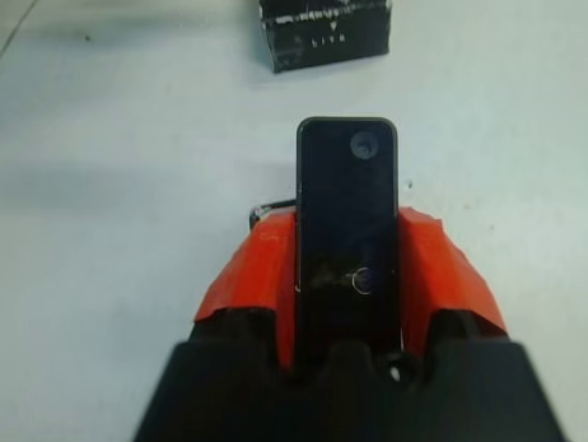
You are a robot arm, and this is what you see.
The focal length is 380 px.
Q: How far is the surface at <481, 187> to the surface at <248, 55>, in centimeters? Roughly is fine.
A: 13
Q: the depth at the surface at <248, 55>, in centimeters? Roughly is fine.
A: 19
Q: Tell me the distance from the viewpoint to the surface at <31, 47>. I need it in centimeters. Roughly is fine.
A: 22
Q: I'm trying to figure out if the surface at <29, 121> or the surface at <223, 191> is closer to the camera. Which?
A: surface at <223, 191>
